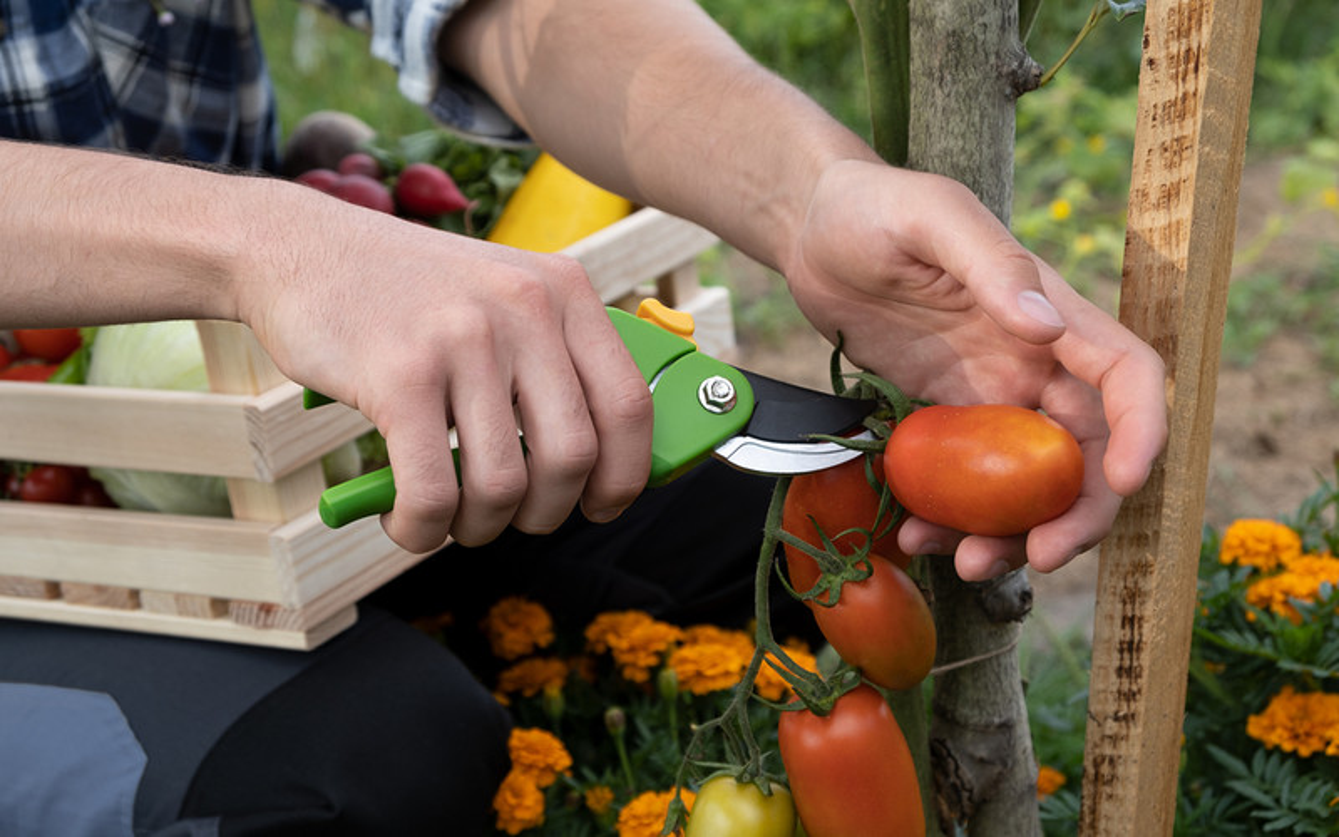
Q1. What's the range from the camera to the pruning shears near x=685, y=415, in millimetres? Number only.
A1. 730

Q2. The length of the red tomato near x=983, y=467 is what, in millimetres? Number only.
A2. 70

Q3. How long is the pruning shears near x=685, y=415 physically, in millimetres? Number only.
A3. 207

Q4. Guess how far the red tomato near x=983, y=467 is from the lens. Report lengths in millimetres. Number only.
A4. 690

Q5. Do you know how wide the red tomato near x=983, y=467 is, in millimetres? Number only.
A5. 45

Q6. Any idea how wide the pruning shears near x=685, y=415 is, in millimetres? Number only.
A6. 58

